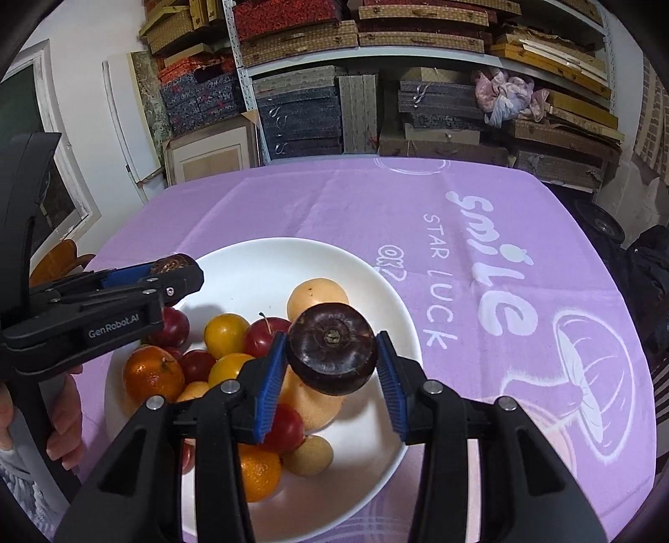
**Question:** the point at <480, 172> further than 820 mm from cam
**Answer:** No

**Question:** Tell me how far into the scene the point at <149, 169> sits, measured from the camera. Roughly is fine.
**Answer:** 1130 mm

**Question:** So how much further back is the point at <345, 68> than the white plate located at <268, 259>, then? Roughly is fine.
**Answer:** 662 mm

